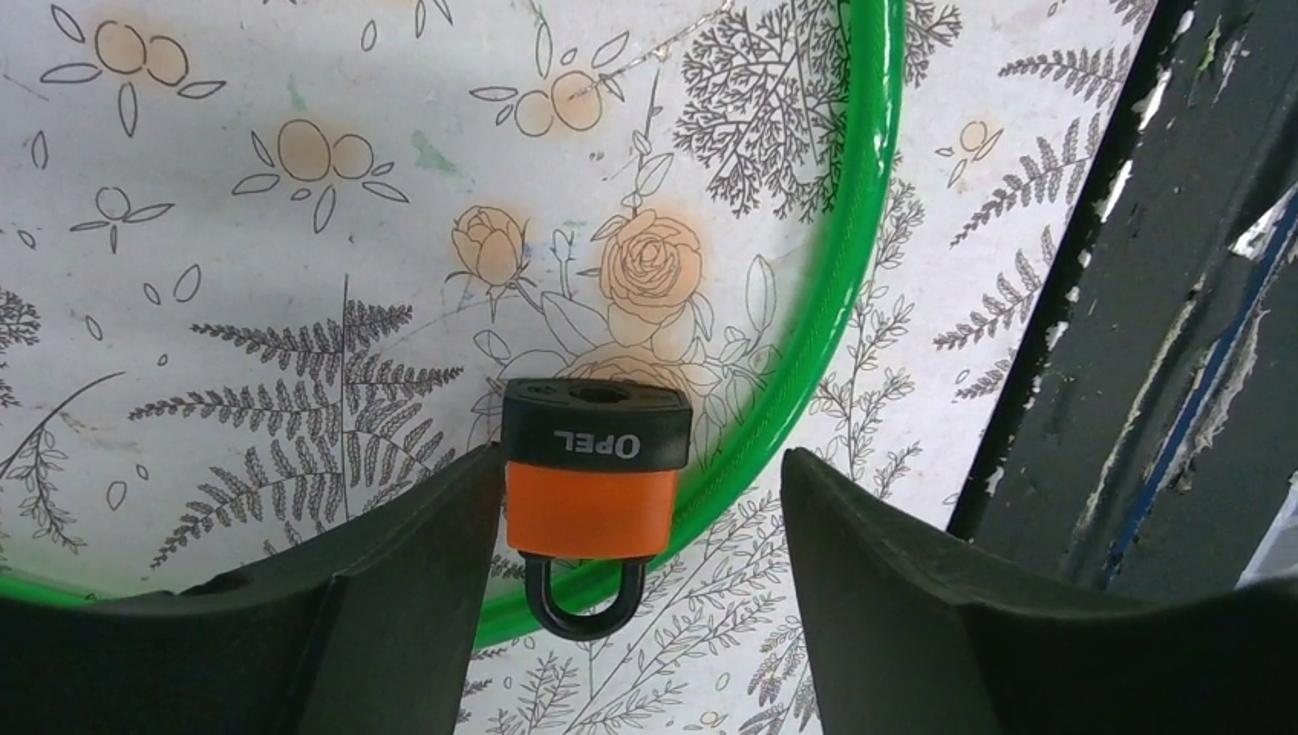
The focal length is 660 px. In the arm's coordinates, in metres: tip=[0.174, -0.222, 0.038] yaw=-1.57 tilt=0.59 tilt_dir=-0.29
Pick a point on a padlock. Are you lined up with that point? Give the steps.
Padlock: at (593, 432)
Going straight down, the gripper lands at: (637, 444)
Offset right in the image ~ -0.010 m
Offset up in the image ~ 0.004 m
Image right, in the arm's axes = (cos(yaw), sin(yaw)) = (cos(-1.57), sin(-1.57)) = (0.001, -1.000)
Image up, in the arm's axes = (-sin(yaw), cos(yaw)) = (1.000, 0.001)
Move = offset right * image right + offset up * image up = -0.010 * (0.001, -1.000) + 0.004 * (1.000, 0.001) = (0.004, 0.010) m
New position = tip + move = (0.174, -0.222) + (0.004, 0.010) = (0.178, -0.212) m
Length of the move = sqrt(0.004**2 + 0.010**2) = 0.011 m
Lined up (within 0.02 m)? 0.011 < 0.02, so yes
